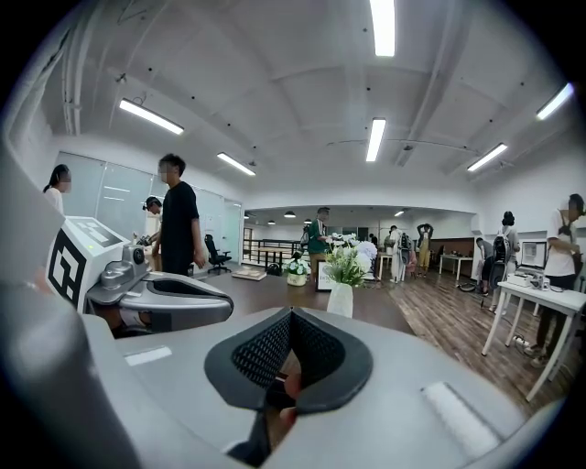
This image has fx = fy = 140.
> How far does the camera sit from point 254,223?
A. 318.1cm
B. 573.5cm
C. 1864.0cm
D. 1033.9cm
B
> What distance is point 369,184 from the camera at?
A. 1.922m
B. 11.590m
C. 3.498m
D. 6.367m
C
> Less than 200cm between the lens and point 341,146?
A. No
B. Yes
A
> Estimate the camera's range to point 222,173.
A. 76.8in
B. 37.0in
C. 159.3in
C
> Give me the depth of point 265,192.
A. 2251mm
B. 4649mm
B
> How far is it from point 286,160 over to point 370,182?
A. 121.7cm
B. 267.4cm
B
